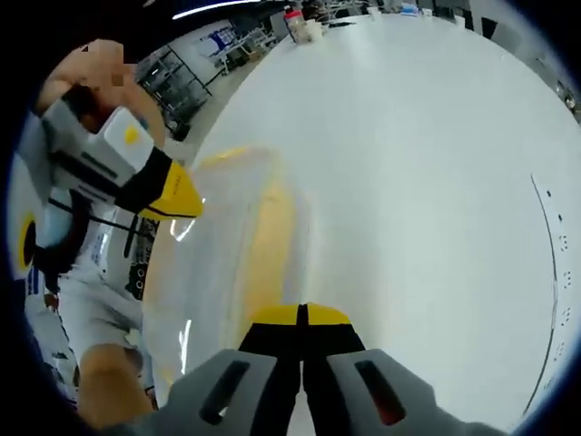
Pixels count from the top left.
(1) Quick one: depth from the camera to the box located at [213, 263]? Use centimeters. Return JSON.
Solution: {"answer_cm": 22.1}
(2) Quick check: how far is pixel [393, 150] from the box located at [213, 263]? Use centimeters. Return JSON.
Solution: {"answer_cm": 25.4}
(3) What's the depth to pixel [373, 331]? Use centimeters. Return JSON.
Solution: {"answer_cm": 12.7}
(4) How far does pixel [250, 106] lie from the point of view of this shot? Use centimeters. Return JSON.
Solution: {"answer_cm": 38.2}
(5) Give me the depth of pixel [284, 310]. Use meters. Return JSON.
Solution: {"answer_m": 0.091}
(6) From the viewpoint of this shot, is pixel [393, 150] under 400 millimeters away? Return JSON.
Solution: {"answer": true}
